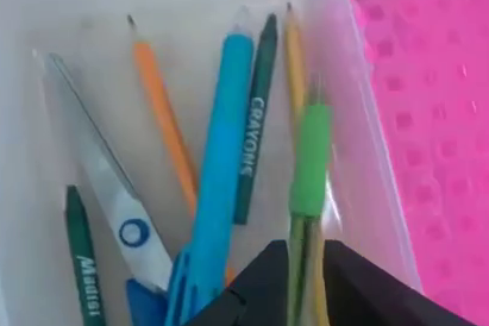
tool tip to the blue crayon near 226,151, distance please
Give it in cm.
5.4 centimeters.
Operator question: how far should I jog the arm left/right and up/down to center on the orange pencil near 163,104 in cm?
Left 5.2 centimeters, up 3.3 centimeters.
